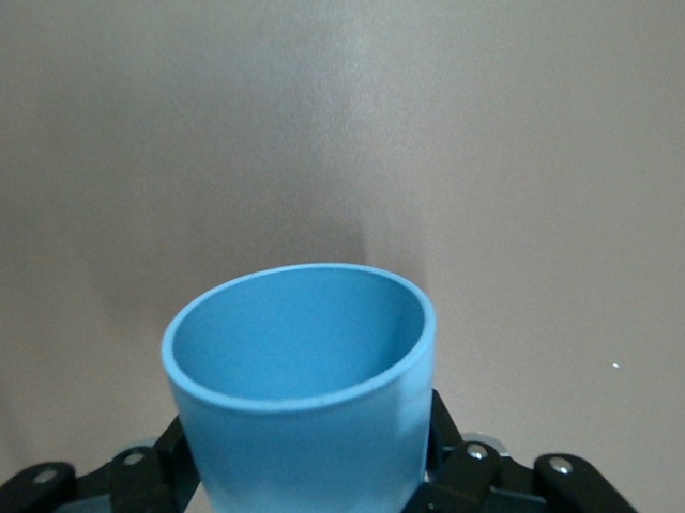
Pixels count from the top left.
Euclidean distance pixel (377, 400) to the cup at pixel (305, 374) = 6.4 centimetres
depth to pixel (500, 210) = 19.4 centimetres
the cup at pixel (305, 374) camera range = 15.9 centimetres
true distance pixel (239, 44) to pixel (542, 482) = 20.1 centimetres
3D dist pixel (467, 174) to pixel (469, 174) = 0.1 centimetres
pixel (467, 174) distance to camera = 19.3 centimetres
